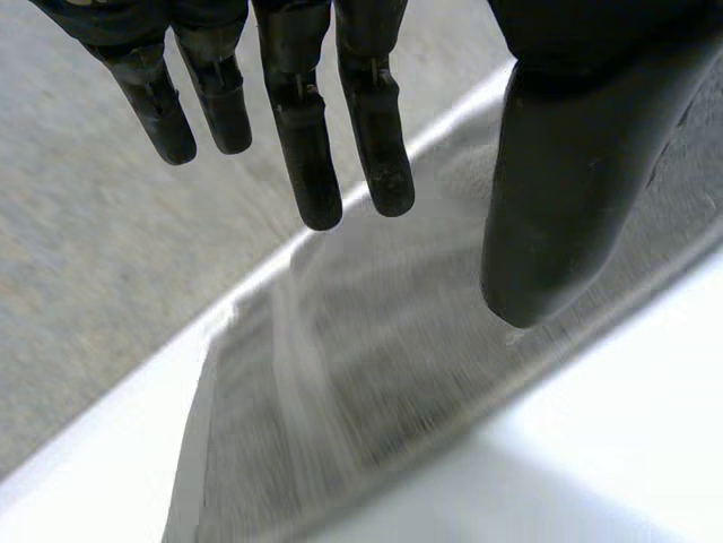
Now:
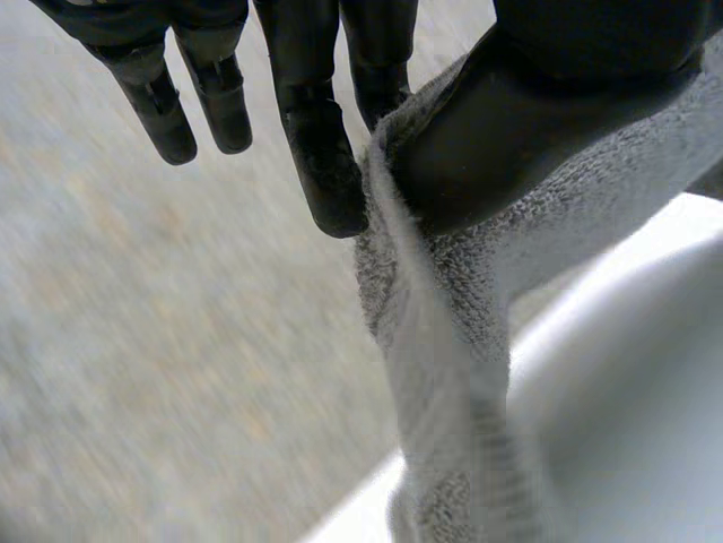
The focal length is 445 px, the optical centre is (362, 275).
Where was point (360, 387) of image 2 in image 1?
[144, 266]
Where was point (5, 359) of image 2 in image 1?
out of view
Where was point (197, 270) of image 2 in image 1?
out of view
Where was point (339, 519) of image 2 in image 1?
[120, 388]
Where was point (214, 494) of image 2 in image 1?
out of view
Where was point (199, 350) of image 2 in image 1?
out of view
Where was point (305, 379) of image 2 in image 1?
[79, 257]
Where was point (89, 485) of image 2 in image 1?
out of view
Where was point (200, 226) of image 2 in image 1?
out of view
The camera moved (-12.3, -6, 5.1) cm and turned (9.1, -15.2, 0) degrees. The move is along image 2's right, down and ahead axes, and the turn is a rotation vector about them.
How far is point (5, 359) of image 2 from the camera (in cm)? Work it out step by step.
Match in image 1: out of view, so can't triangulate
Depth by eye ≈ 46.7 cm
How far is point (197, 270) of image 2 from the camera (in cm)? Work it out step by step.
Match in image 1: out of view, so can't triangulate
Depth by eye ≈ 53.0 cm
